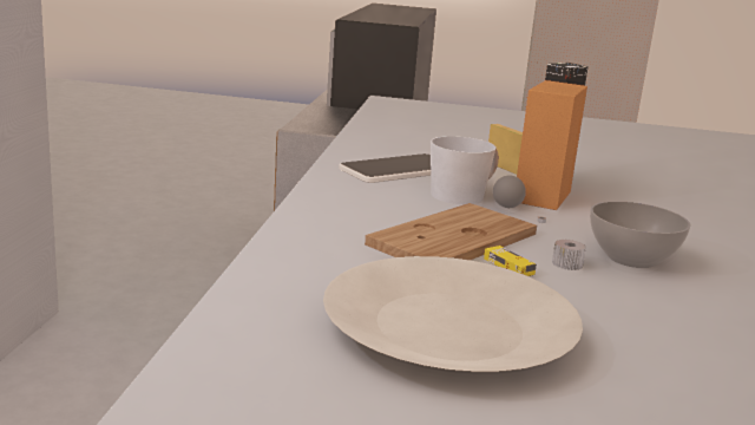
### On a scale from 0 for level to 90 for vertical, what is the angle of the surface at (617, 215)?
73°

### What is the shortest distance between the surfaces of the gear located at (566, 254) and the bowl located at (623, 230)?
0.020 m

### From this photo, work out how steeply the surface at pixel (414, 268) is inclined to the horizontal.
23°

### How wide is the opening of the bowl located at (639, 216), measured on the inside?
0.096 m

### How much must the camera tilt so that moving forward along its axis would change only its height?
71°

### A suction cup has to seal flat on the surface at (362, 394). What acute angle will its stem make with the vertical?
0°

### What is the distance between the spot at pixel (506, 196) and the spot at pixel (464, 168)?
0.061 m

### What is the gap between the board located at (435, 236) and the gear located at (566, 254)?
0.053 m

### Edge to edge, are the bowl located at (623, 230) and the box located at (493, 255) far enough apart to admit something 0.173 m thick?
no

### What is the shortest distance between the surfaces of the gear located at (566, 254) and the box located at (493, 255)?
0.037 m

